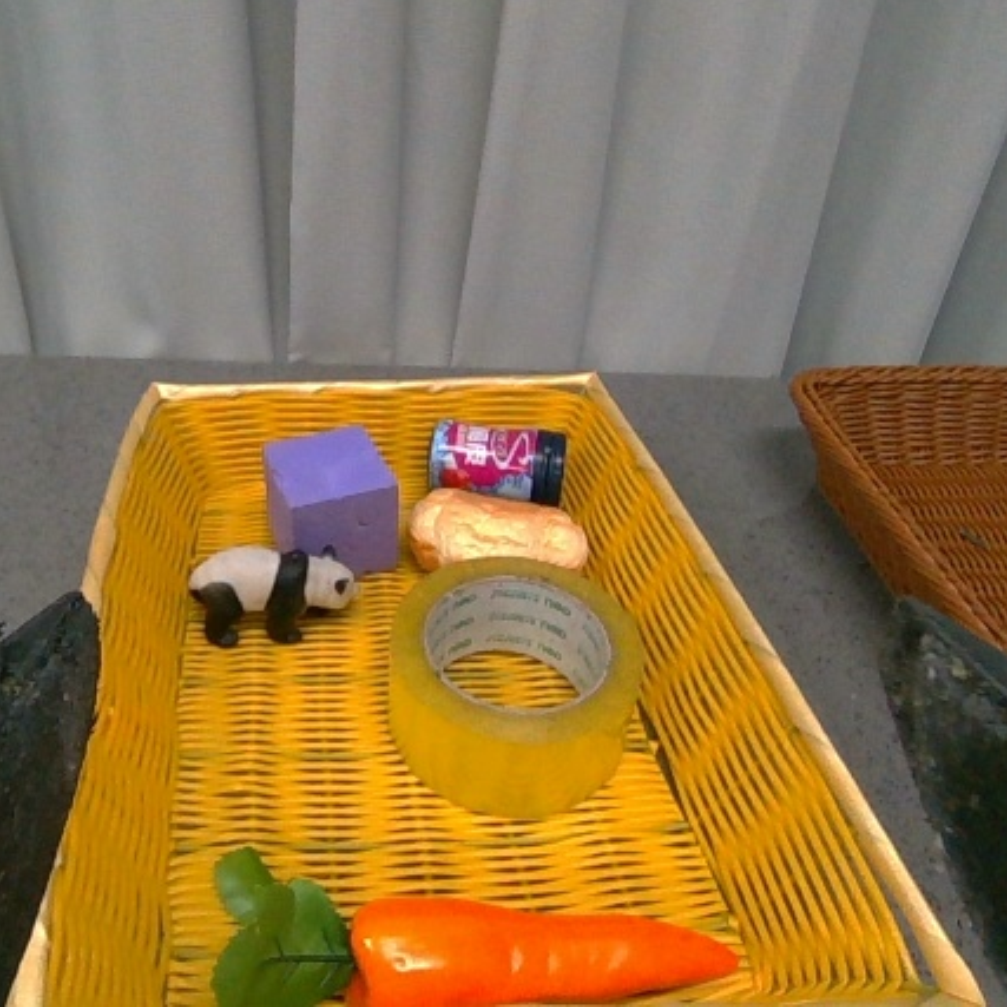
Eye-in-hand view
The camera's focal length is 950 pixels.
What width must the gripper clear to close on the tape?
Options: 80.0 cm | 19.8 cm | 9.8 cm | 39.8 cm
9.8 cm
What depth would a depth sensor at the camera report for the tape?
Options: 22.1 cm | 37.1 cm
37.1 cm
